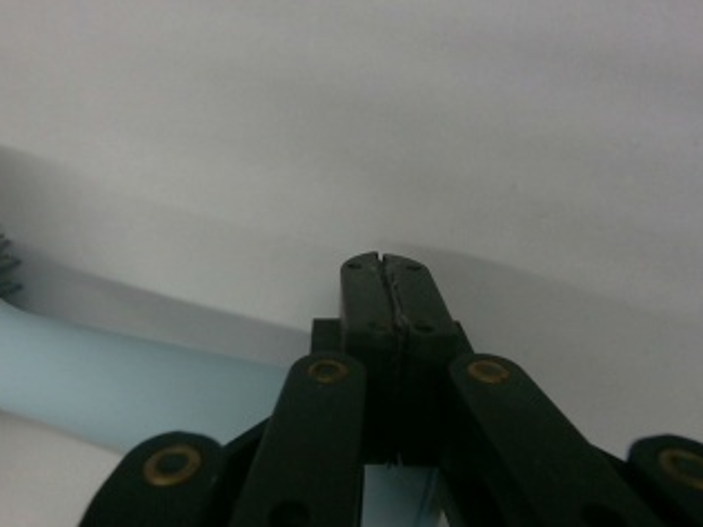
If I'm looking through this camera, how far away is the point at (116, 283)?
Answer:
around 12.5 centimetres
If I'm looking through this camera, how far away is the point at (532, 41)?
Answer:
around 12.3 centimetres
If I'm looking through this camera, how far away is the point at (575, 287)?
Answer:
around 11.6 centimetres
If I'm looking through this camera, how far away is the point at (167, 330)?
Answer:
around 12.3 centimetres
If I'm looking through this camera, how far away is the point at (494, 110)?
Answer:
around 12.2 centimetres
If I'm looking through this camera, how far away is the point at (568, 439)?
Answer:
around 5.8 centimetres
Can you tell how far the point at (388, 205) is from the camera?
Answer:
around 12.1 centimetres
